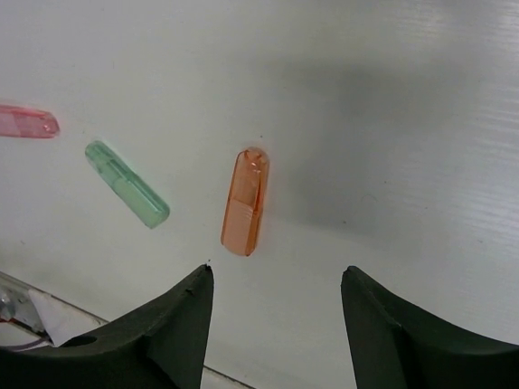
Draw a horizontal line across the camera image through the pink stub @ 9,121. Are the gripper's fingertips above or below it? The gripper's fingertips appear below the pink stub @ 9,121 in the camera image.
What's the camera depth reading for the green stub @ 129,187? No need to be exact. Relative to the camera, the green stub @ 129,187 sits at a depth of 29 cm.
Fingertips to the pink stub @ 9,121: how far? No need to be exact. Distance from the fingertips to the pink stub @ 9,121: 30 cm.
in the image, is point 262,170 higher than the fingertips Yes.
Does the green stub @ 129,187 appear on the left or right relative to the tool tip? The side of the gripper that the green stub @ 129,187 is on is the left.
